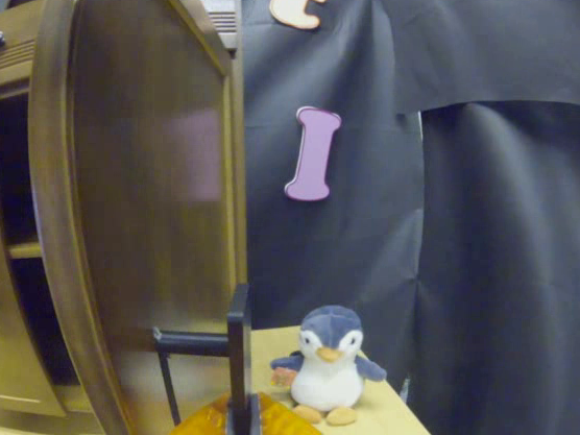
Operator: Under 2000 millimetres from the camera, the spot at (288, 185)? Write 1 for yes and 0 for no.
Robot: 1
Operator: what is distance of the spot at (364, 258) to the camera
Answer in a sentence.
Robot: The photo places the spot at (364, 258) at a depth of 1001 millimetres.
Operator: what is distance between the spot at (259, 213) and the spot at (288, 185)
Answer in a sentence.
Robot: Going straight from the spot at (259, 213) to the spot at (288, 185) covers 118 millimetres.
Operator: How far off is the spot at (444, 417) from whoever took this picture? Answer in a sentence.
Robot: Seen from the camera, the spot at (444, 417) lies at a depth of 731 millimetres.
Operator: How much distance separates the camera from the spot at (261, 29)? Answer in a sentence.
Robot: The spot at (261, 29) sits 831 millimetres from the camera.
